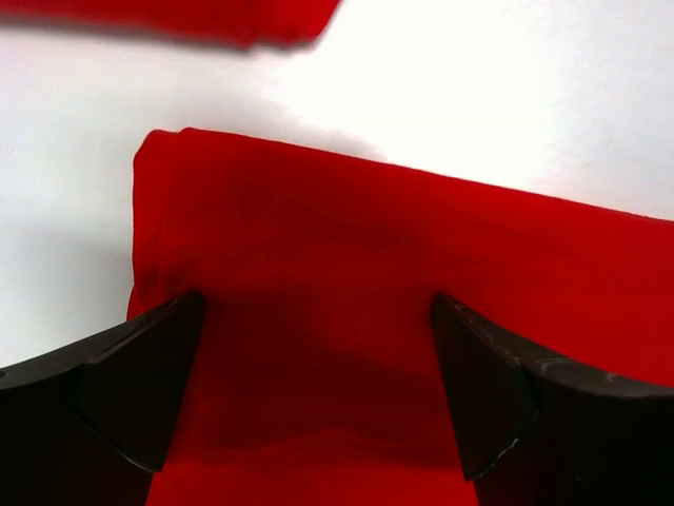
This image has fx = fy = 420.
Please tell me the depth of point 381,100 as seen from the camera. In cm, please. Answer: ~13.8 cm
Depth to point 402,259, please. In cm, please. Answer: ~14.6 cm
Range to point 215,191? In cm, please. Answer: ~14.3 cm
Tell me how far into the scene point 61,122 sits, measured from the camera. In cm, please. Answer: ~14.2 cm
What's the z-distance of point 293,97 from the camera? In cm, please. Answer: ~13.9 cm
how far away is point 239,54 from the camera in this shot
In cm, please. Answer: ~13.6 cm
